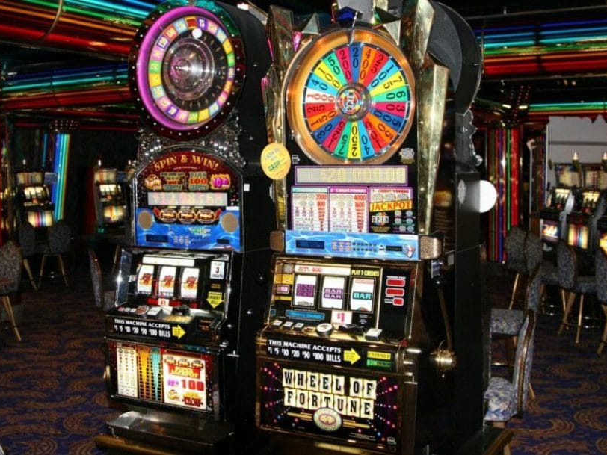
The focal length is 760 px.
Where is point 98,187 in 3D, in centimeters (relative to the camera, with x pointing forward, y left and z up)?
(1337, 362, 70)

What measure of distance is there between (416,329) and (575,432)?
228 cm

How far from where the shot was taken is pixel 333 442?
3271 millimetres

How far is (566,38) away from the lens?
577 centimetres

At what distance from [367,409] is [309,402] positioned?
0.27 metres

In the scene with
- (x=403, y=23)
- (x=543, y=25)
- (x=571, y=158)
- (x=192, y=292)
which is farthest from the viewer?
(x=571, y=158)

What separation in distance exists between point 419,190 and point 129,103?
6695 millimetres

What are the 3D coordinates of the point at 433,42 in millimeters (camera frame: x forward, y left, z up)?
(3287, -557, 793)

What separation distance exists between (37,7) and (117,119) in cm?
932

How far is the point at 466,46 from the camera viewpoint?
3.48 m

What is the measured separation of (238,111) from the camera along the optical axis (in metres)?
3.92

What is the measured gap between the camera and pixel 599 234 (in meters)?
8.85

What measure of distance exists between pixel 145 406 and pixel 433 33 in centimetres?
238

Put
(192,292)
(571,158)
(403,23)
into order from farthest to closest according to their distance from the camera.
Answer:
(571,158), (192,292), (403,23)

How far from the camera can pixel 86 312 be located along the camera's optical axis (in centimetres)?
879

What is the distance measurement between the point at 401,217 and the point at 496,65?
3.33 m

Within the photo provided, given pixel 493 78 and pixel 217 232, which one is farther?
pixel 493 78

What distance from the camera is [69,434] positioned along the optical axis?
4.81 meters

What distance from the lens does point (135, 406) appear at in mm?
4073

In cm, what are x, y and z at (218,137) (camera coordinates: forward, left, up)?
(393, 44, 46)

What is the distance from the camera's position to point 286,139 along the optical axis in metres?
3.49

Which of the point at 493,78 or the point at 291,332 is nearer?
the point at 291,332
